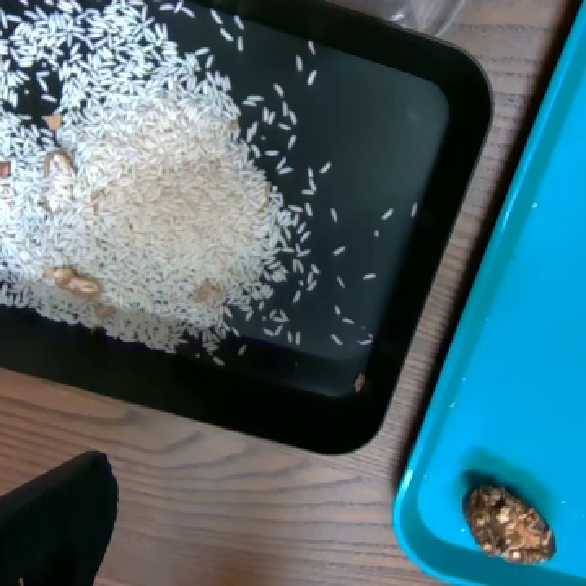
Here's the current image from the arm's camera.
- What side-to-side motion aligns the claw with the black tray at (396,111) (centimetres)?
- 1.9cm right.
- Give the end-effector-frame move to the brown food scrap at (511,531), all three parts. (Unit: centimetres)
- 8.2cm right / 16.1cm down / 12.3cm forward.
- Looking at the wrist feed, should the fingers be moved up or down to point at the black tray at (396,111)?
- Up.
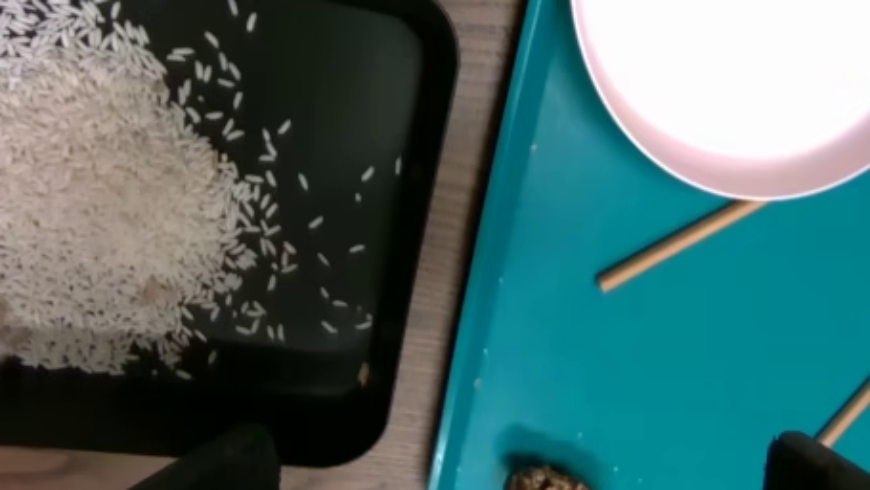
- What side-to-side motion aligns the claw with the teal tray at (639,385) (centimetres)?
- 5.8cm right.
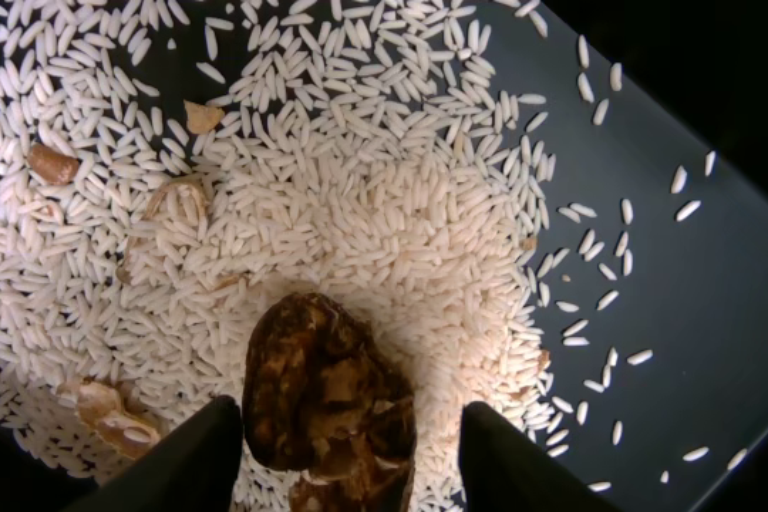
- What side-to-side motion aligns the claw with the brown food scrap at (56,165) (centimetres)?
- 6.7cm left.
